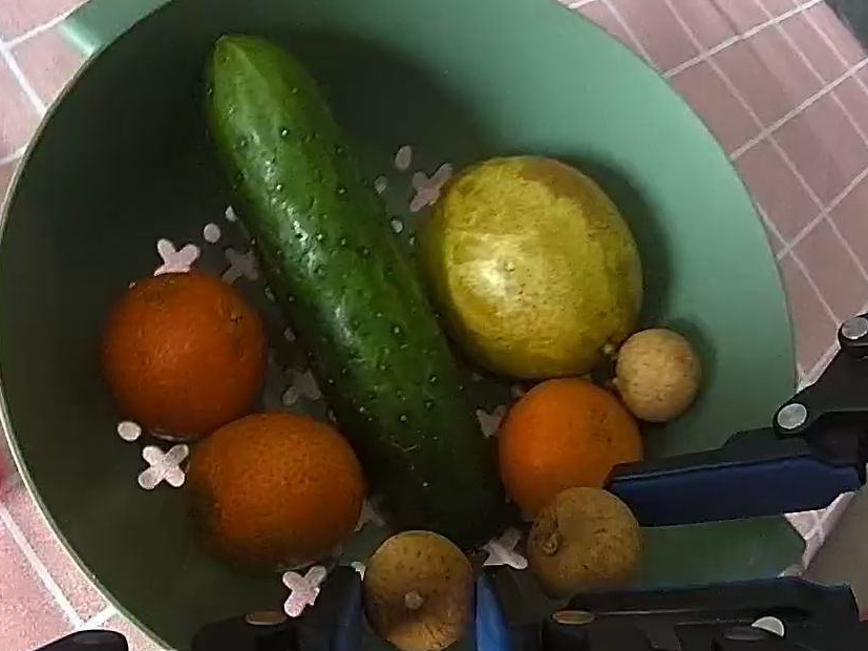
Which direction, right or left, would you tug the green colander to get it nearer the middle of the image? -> Right.
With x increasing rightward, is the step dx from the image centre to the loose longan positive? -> Yes.
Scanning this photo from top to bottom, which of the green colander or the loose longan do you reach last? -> The loose longan.
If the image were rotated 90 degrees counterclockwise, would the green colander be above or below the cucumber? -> Below.
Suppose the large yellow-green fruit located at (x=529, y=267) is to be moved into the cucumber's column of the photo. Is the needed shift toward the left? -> Yes.
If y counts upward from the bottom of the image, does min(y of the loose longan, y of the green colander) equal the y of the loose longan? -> Yes.
